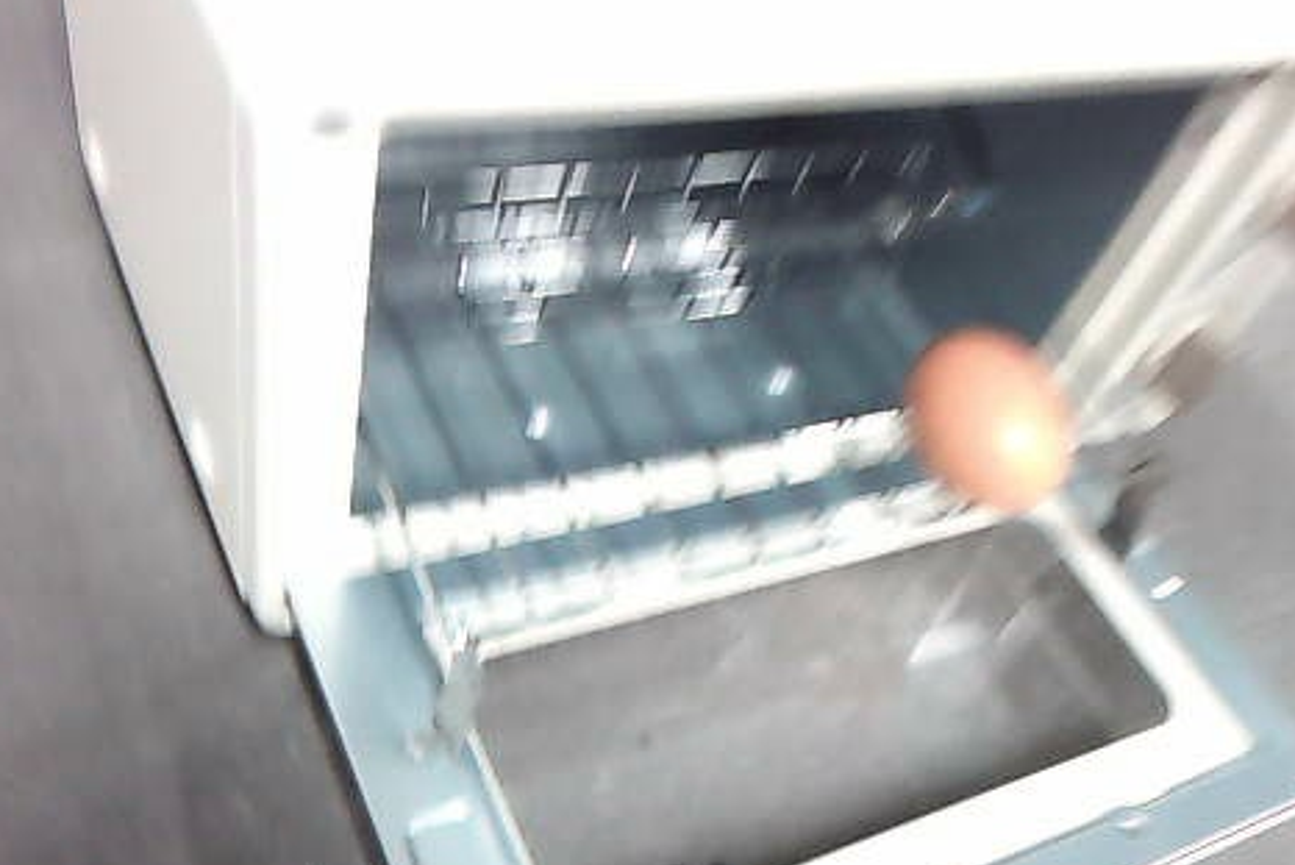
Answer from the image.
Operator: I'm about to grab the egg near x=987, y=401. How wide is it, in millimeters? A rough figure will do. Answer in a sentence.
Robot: It measures about 62 mm.
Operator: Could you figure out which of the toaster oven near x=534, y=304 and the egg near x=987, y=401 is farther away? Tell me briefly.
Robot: Looks like the toaster oven.
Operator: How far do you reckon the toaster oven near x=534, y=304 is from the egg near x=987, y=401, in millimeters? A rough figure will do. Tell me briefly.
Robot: About 181 mm, straight-line.
